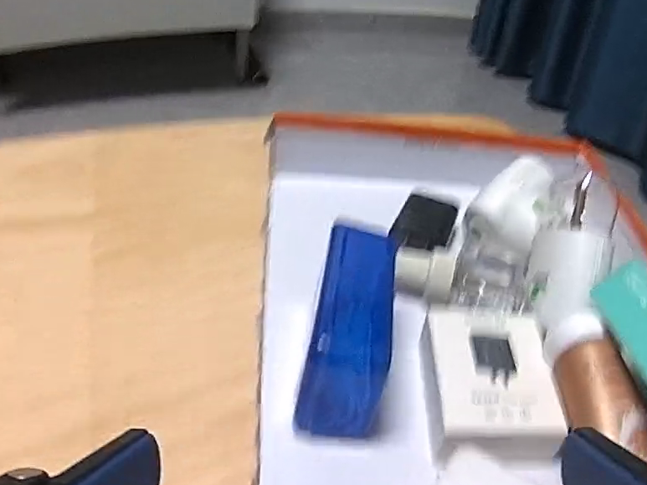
After turning this image 90 degrees to the left, is the black adapter in the top or bottom half?
top
Which side of the black adapter needs a block so the copper bottle at <603, 390> can't slide sideways into it, left or right, from the camera's view?
right
